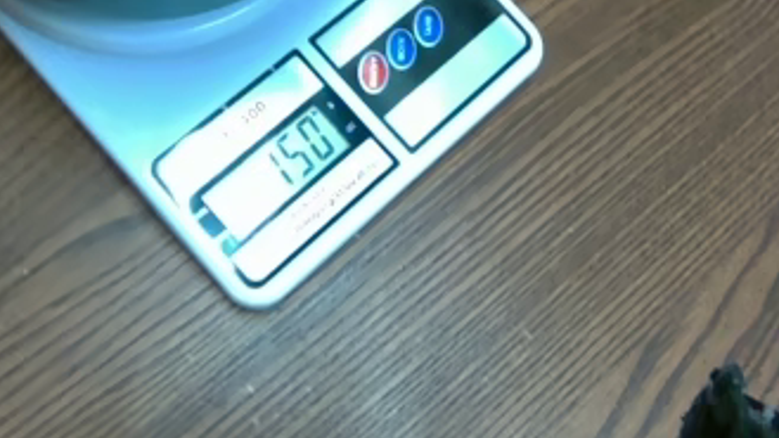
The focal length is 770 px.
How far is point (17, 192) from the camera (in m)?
0.275
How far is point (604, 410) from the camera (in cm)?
26.3
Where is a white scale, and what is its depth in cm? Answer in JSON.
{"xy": [275, 105], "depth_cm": 27.1}
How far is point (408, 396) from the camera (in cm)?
26.0
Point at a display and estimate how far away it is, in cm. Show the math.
Position in the image: (287, 162)
Edge pixels: (217, 219), (332, 124)
Size in pixels = sqrt((332 - 217)^2 + (219 - 124)^2) = 149 px
Physical size ≈ 5.2 cm
Depth = focal length * physical size / size in pixels = 770 * 5.2 / 149 = 26.9 cm
